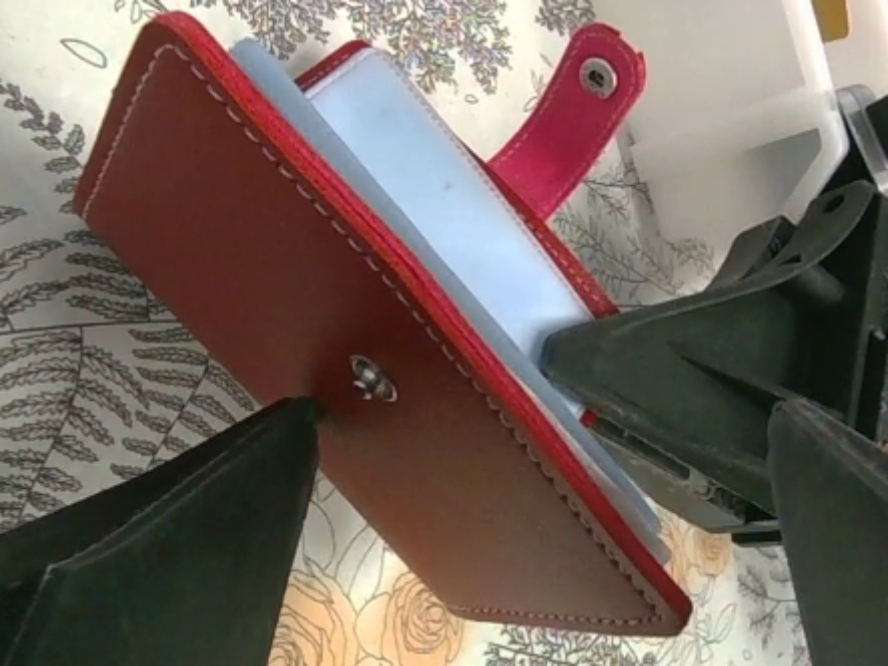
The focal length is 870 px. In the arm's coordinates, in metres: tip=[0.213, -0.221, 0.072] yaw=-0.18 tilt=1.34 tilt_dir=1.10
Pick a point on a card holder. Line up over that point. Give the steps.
Card holder: at (255, 241)
Where the gripper would land: (304, 456)
Offset right in the picture ≈ -0.051 m
Offset up in the picture ≈ 0.019 m
Picture right, in the arm's axes = (cos(yaw), sin(yaw)) = (cos(-0.18), sin(-0.18)) = (0.984, -0.179)
Picture up, in the arm's axes = (-sin(yaw), cos(yaw)) = (0.179, 0.984)
Move = offset right × picture right + offset up × picture up = -0.051 × (0.984, -0.179) + 0.019 × (0.179, 0.984) = (-0.047, 0.028) m
Goal = tip + move = (0.213, -0.221) + (-0.047, 0.028) = (0.166, -0.193) m
Length of the move = √((-0.047)² + 0.028²) = 0.055 m
Lined up before moving (within 0.02 m)? 0.055 ≥ 0.02, so no
